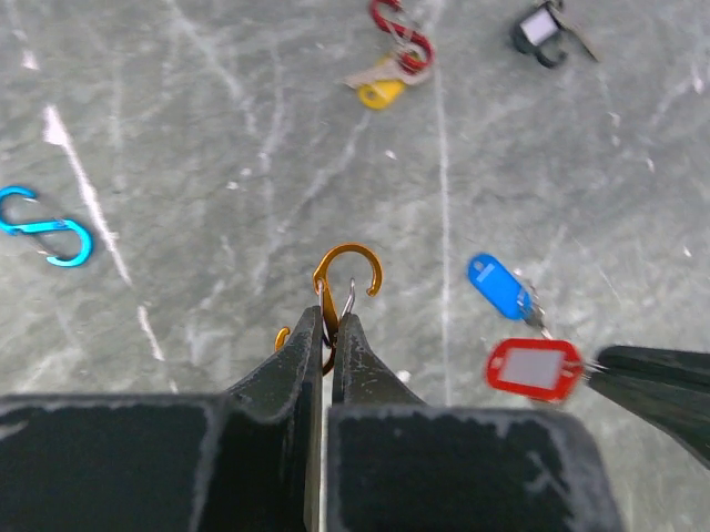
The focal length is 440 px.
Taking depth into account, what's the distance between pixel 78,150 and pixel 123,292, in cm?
7.7 centimetres

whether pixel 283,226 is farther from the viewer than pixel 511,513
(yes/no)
Yes

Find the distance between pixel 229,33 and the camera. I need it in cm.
24.2 centimetres

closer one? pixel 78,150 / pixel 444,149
Pixel 78,150

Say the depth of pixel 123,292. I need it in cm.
22.5 centimetres

